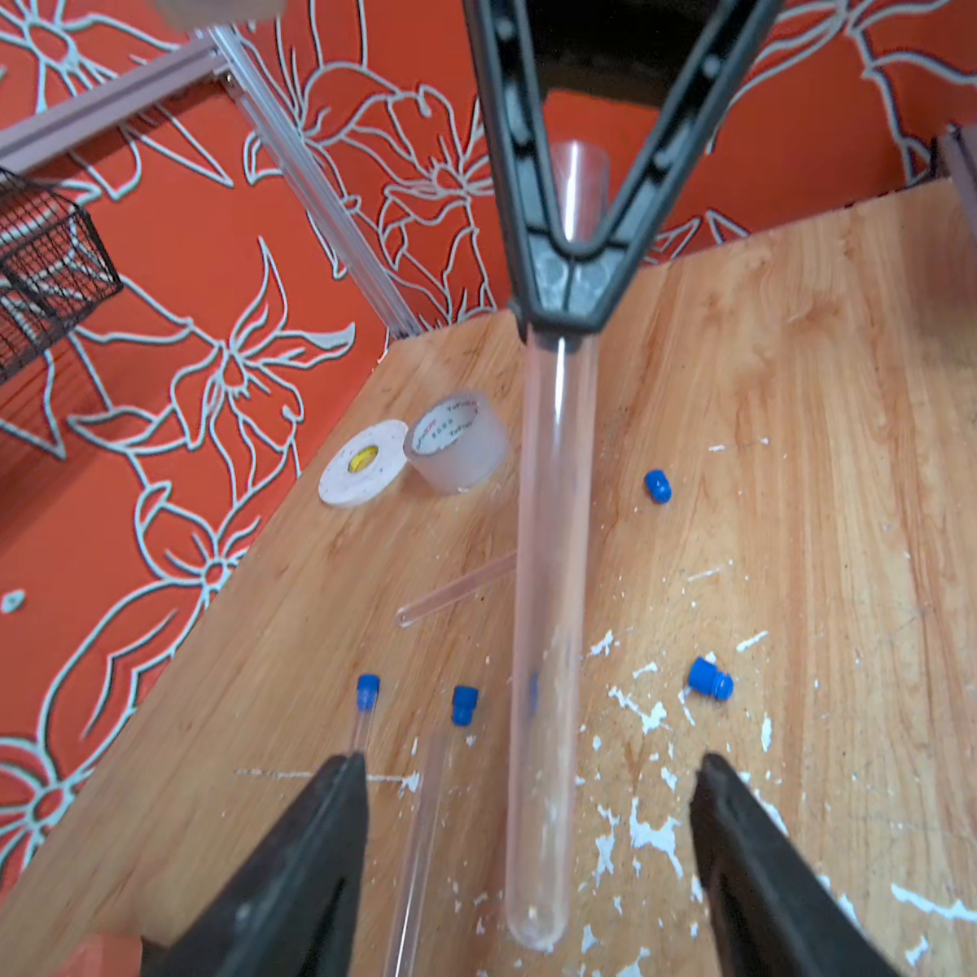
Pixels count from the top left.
Which way must the blue stopper near 708,680 move, left or right in the image, to line up with the gripper? Answer in JSON.
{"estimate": "left"}
Which way along the image's horizontal axis does the blue stopper near 708,680 need to go to meet the tube near 561,357? Reply with left or right. Answer in JSON.
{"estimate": "left"}
The gripper should steer clear of the tube near 561,357. Does that mean moving down or up in the image? Answer in JSON.
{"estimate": "down"}
